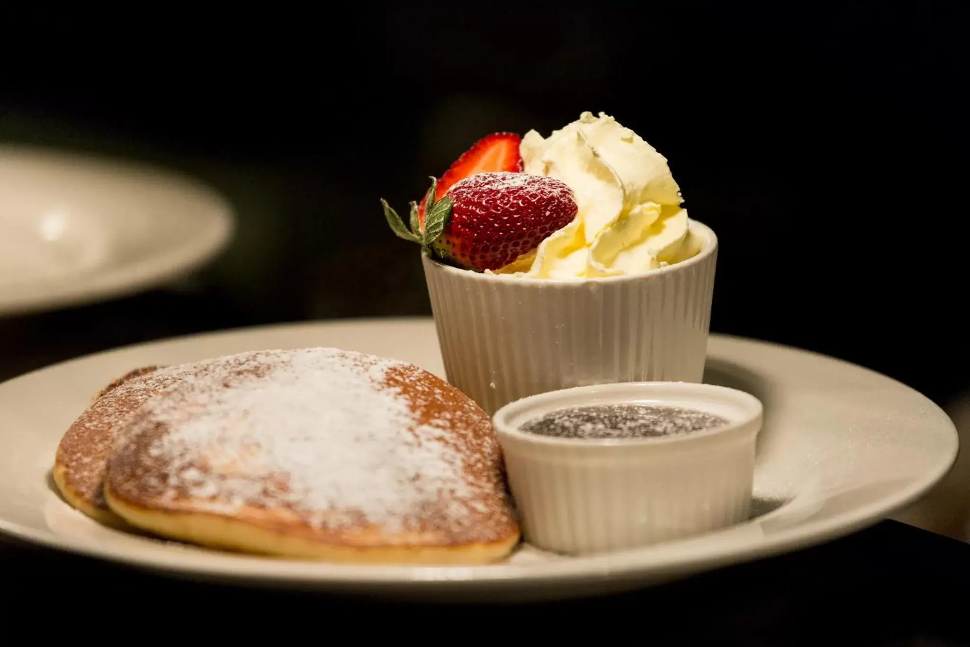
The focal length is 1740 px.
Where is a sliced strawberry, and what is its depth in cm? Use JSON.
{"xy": [481, 162], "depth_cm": 50.9}
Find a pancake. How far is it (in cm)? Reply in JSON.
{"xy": [314, 462], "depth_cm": 40.7}
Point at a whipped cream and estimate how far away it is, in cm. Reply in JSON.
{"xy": [606, 204], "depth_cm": 48.4}
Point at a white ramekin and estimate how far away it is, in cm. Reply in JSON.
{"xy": [572, 326], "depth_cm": 46.9}
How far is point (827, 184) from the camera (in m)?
0.618
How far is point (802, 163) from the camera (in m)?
0.619
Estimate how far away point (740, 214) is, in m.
0.636
